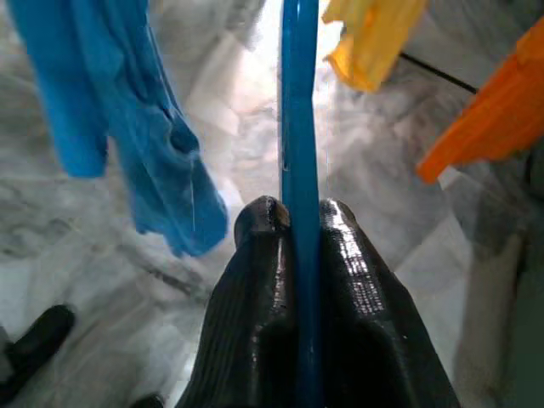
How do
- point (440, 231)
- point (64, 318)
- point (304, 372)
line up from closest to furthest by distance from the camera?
point (304, 372), point (64, 318), point (440, 231)

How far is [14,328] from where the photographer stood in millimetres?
680

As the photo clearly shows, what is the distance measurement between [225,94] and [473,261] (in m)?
0.837

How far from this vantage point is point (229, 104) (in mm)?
1014

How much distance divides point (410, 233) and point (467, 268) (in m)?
0.172

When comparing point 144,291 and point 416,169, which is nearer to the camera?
point 144,291

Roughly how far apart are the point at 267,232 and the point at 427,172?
1001mm

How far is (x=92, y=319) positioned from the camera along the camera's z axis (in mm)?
707

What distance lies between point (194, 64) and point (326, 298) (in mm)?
1115

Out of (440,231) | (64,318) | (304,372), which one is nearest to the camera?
(304,372)

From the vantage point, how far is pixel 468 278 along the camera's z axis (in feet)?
2.943

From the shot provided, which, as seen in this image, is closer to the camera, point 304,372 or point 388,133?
point 304,372

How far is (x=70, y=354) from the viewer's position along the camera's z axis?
0.677 metres

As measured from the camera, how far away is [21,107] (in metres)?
0.913

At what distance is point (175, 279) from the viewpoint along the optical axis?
0.769 meters

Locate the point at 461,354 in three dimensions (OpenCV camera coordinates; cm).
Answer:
(45.3, 36.7, 82.4)

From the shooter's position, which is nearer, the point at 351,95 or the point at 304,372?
the point at 304,372

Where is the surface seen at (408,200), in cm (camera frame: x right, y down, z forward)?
(38.2, -0.4, 96.8)

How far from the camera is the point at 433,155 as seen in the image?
2.990 ft

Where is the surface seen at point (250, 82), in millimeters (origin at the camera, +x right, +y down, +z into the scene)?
(-69, -369, 1067)

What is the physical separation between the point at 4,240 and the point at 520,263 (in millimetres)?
1246

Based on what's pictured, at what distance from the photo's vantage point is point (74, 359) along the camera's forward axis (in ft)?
2.213

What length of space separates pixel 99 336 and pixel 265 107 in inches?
28.65
